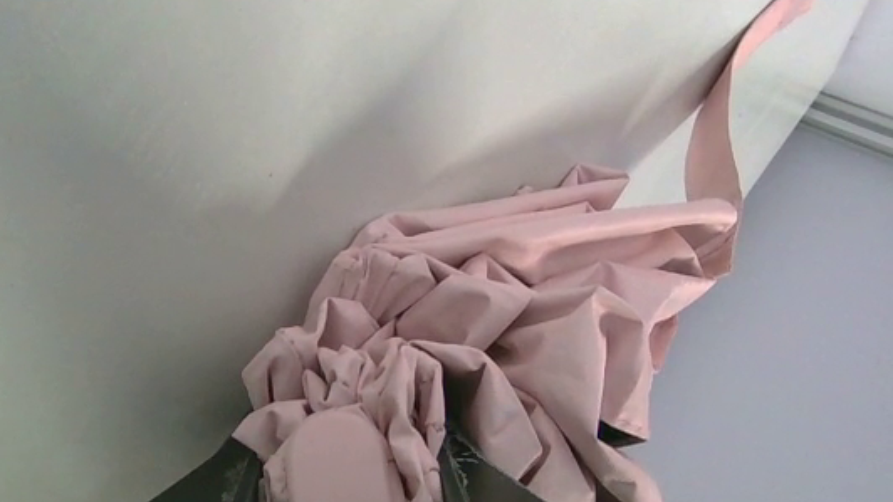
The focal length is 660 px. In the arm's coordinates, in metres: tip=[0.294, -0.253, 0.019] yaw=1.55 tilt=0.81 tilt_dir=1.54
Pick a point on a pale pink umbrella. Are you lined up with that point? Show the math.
Pale pink umbrella: pixel (541, 304)
Spot straight below the gripper: (290, 369)
Offset right in the picture ≈ 0.049 m
Offset up in the picture ≈ 0.012 m
Picture right, in the arm's axes = (cos(yaw), sin(yaw)) = (cos(1.55), sin(1.55)) = (0.021, 1.000)
Picture up, in the arm's axes = (-sin(yaw), cos(yaw)) = (-1.000, 0.021)
Move = offset right × picture right + offset up × picture up = 0.049 × (0.021, 1.000) + 0.012 × (-1.000, 0.021) = (-0.011, 0.049) m
Target = tip + move = (0.294, -0.253) + (-0.011, 0.049) = (0.283, -0.204) m
Distance to move = √((-0.011)² + 0.049²) = 0.050 m
Lined up (within 0.02 m)? 0.050 ≥ 0.02, so no
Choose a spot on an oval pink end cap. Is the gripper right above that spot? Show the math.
Oval pink end cap: pixel (343, 497)
Spot straight below the gripper: (290, 369)
Offset right in the picture ≈ -0.026 m, after correcting for the viewing angle (in raw pixels, the point is right of the landing spot)
Offset up in the picture ≈ 0.030 m, after correcting for the viewing angle (in raw pixels, the point is below the landing spot)
Picture right, in the arm's axes = (cos(yaw), sin(yaw)) = (cos(1.55), sin(1.55)) = (0.021, 1.000)
Picture up, in the arm's axes = (-sin(yaw), cos(yaw)) = (-1.000, 0.021)
Move = offset right × picture right + offset up × picture up = -0.026 × (0.021, 1.000) + 0.030 × (-1.000, 0.021) = (-0.031, -0.025) m
Target = tip + move = (0.294, -0.253) + (-0.031, -0.025) = (0.263, -0.278) m
Distance to move = √((-0.031)² + (-0.025)²) = 0.040 m
Lined up (within 0.02 m)? 0.040 ≥ 0.02, so no
